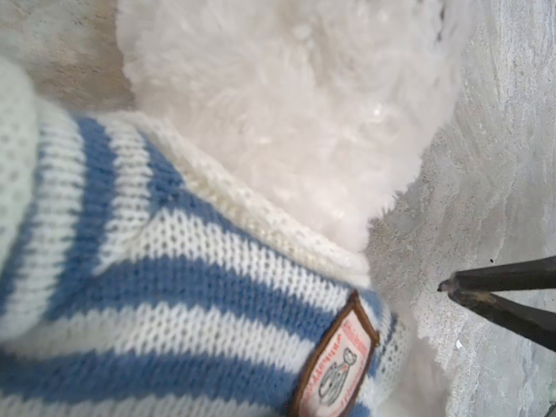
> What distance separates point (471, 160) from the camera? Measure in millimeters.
279
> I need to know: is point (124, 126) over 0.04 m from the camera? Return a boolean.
true
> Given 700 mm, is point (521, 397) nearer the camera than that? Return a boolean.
true
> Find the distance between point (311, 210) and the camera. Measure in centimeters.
8.8
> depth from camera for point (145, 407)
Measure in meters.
0.063
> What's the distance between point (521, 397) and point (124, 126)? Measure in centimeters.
35.0
